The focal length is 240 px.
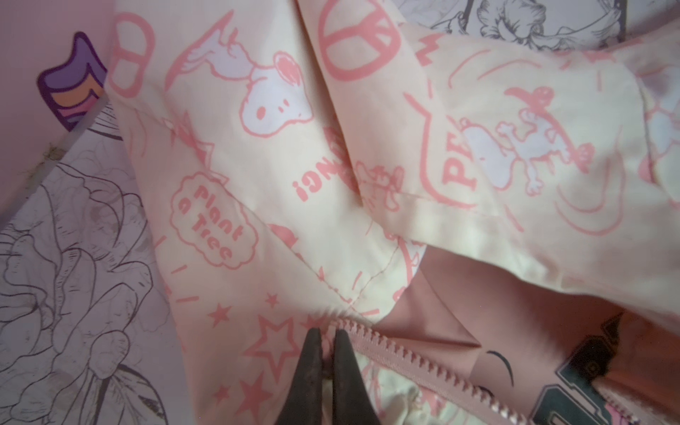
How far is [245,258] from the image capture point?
0.339 feet

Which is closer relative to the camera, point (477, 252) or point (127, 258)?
point (477, 252)

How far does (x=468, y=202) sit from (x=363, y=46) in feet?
0.210

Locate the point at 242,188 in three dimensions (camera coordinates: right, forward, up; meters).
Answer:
(-0.036, 0.098, 0.008)

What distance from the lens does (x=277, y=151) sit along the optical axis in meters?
0.096

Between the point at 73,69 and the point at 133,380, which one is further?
the point at 73,69

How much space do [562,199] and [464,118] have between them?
5.0cm

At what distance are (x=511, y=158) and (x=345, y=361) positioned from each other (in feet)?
0.324

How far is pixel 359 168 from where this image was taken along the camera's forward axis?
0.094m

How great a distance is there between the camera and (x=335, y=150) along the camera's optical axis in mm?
102

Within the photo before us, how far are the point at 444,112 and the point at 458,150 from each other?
1.5 cm

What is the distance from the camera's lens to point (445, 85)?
0.105 metres

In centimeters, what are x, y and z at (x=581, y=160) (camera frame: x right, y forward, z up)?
(10.4, 9.8, 1.9)

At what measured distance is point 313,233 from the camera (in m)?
0.100

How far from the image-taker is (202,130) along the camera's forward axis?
0.096m

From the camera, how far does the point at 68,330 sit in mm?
125

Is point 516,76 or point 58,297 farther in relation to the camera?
point 58,297
